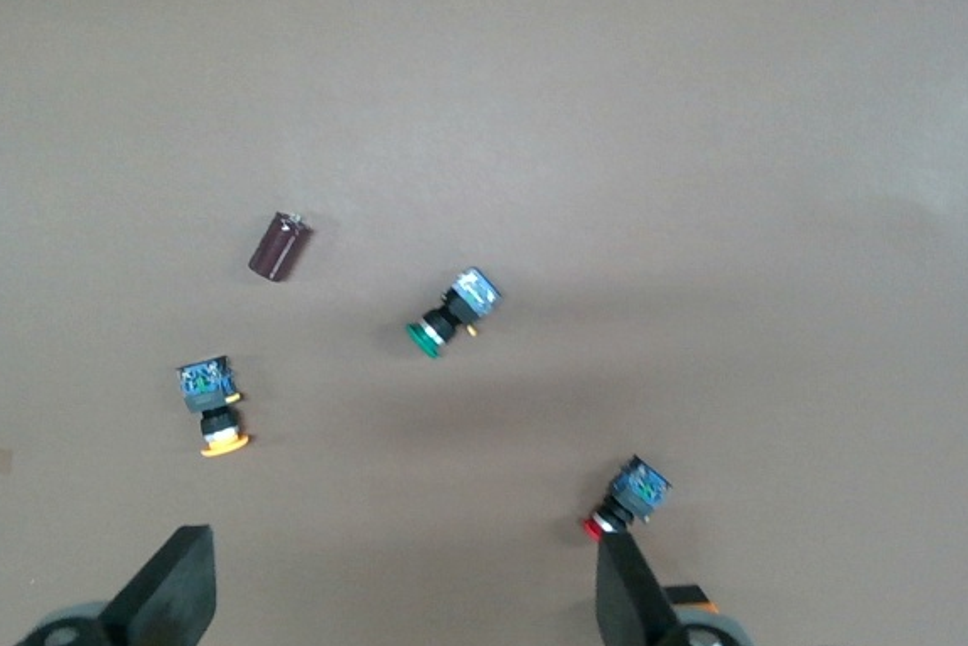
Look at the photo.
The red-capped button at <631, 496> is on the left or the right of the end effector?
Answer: right
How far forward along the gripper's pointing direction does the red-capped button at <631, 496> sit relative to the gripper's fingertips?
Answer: 368 mm
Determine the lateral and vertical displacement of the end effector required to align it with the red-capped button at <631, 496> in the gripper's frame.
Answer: 163 mm to the right and 144 mm down
